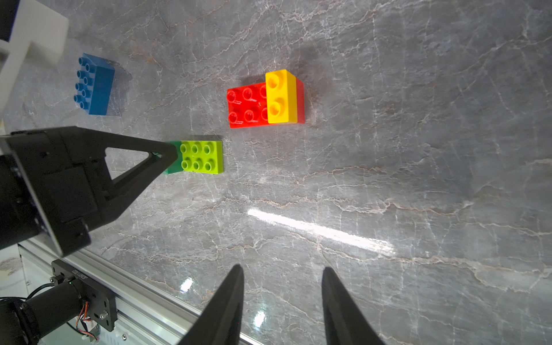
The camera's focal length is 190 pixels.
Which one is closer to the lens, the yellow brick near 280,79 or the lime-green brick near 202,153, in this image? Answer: The yellow brick.
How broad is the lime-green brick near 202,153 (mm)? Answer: Roughly 30 mm.
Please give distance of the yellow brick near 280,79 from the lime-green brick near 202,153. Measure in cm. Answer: Roughly 11.5 cm.
